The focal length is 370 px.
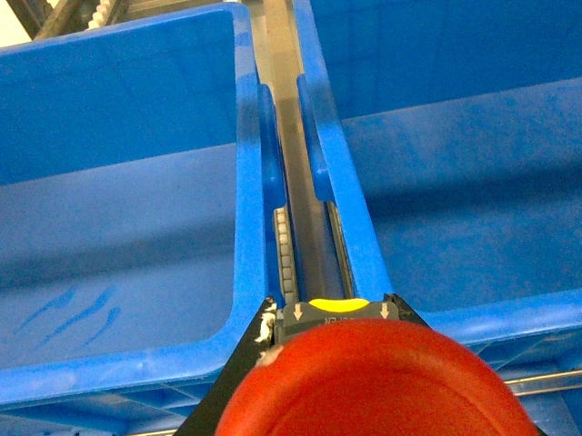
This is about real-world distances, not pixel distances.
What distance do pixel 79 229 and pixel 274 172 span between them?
29.7 centimetres

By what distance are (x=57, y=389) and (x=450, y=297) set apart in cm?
27.9

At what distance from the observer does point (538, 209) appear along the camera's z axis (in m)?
0.351

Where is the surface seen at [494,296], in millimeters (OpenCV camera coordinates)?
(163, 58, 308)

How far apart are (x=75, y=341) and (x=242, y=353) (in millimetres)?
330

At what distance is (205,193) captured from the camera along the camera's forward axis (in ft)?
1.350

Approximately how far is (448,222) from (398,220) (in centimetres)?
4.7

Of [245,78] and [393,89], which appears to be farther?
[393,89]

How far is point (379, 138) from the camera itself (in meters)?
0.420

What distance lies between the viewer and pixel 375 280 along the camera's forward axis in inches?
6.16

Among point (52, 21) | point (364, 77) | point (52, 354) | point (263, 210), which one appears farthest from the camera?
point (52, 21)

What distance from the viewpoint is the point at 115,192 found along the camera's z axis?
1.416ft

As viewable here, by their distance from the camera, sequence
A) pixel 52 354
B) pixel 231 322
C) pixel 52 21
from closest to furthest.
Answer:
pixel 231 322 < pixel 52 354 < pixel 52 21

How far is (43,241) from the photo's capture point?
40.9 cm

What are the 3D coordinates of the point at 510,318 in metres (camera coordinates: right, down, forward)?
(0.079, 0.034, 0.138)

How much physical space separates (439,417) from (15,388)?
0.548ft

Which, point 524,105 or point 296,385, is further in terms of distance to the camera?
point 524,105

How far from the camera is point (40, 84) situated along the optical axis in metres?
0.359

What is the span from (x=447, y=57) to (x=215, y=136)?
0.272 metres

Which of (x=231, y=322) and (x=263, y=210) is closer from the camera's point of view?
(x=231, y=322)

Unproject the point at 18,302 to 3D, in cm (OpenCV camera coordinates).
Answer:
(-28.2, 7.5, 36.7)

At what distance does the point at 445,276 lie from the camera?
0.323 m

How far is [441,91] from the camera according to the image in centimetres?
42.5
